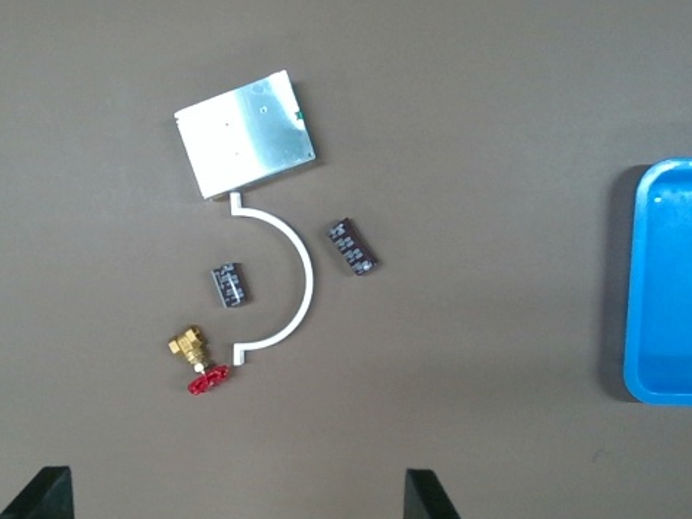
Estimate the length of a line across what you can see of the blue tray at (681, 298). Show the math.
Real size ~ 26.0 cm
Edges: (678, 160), (678, 404)
Size in the image = 404 - 160 = 244 px
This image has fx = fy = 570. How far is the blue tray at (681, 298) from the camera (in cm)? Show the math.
Distance = focal length * real size / size in the image = 570 * 26.0 / 244 = 60.7 cm
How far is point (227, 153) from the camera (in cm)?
61.1
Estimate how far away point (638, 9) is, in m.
0.595
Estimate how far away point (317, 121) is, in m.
0.635
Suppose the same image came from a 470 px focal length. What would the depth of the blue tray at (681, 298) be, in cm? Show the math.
Distance = focal length * real size / size in the image = 470 * 26.0 / 244 = 50.1 cm
